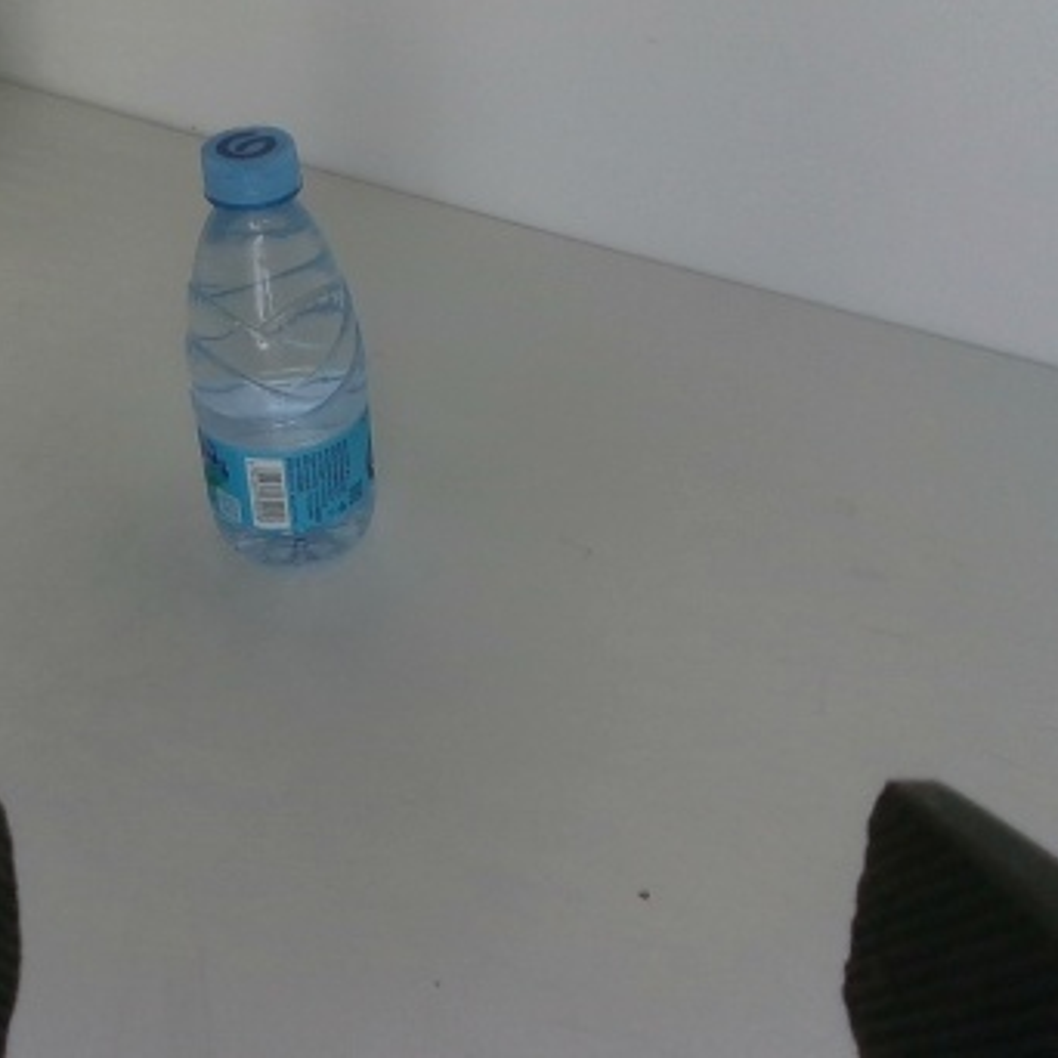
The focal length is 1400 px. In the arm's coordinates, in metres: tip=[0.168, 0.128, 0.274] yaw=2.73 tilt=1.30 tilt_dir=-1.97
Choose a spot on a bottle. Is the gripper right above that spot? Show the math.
Bottle: at (283, 360)
Where the gripper would land: below the image
Gap right in the image ≈ -0.042 m
Gap up in the image ≈ 0.342 m
Image right, in the arm's axes = (cos(yaw), sin(yaw)) = (cos(2.73), sin(2.73)) = (-0.916, 0.400)
Image up, in the arm's axes = (-sin(yaw), cos(yaw)) = (-0.400, -0.916)
Move = gap right · image right + gap up · image up = -0.042 · (-0.916, 0.400) + 0.342 · (-0.400, -0.916) = (-0.098, -0.330) m
Target = tip + move = (0.168, 0.128) + (-0.098, -0.330) = (0.070, -0.202) m
Distance to move = √((-0.098)² + (-0.330)²) = 0.344 m
Lined up (within 0.02 m)? 0.344 ≥ 0.02, so no
